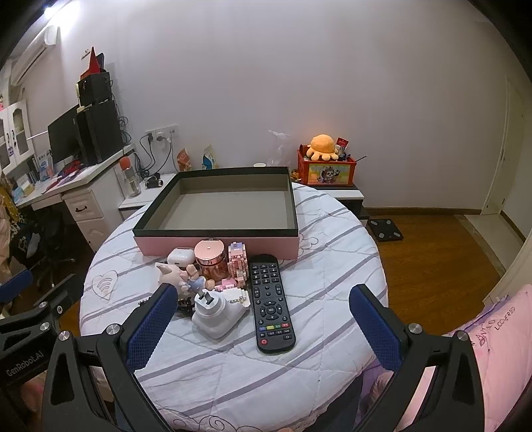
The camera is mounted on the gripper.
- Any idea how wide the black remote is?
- About 4.2 centimetres.
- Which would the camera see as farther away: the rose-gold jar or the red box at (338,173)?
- The red box.
